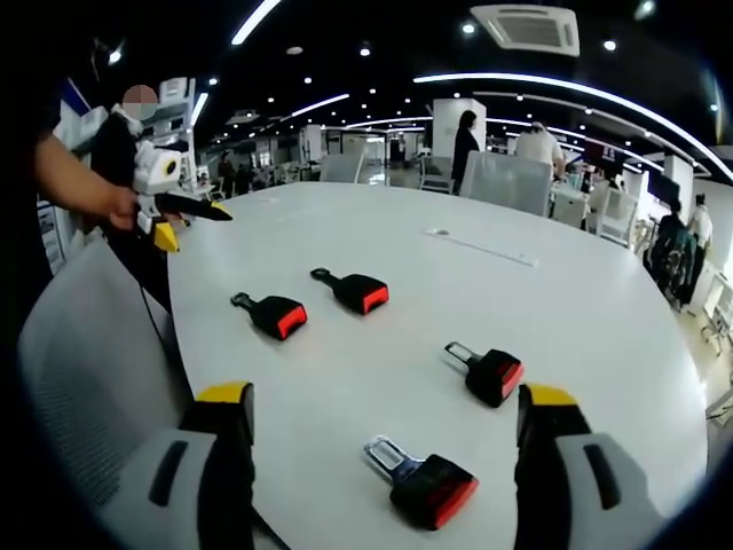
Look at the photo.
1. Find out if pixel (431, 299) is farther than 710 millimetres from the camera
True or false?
false
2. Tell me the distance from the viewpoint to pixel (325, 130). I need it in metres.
5.784 metres
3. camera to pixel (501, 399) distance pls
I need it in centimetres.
17.7 centimetres
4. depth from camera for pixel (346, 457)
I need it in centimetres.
15.4 centimetres
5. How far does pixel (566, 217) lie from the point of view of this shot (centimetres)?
202.5 centimetres
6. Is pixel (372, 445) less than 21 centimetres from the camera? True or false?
true
